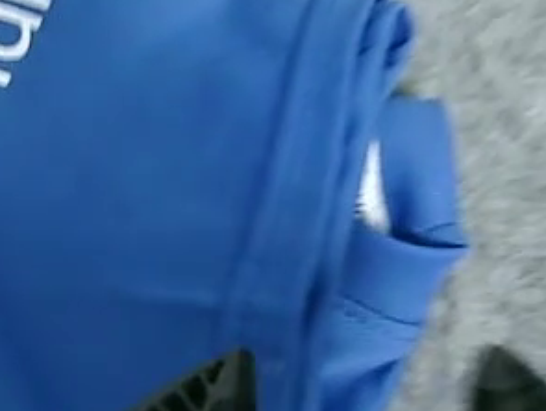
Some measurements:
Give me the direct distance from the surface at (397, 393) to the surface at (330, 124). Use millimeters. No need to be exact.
69 millimeters.
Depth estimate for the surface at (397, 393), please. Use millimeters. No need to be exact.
203 millimeters.
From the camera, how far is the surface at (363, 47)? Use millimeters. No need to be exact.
190 millimeters.
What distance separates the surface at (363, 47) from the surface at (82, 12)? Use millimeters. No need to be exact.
67 millimeters.
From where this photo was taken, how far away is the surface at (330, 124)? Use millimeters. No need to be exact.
182 millimeters.
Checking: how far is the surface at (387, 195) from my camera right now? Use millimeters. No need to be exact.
187 millimeters.
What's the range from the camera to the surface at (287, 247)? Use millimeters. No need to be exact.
175 millimeters.
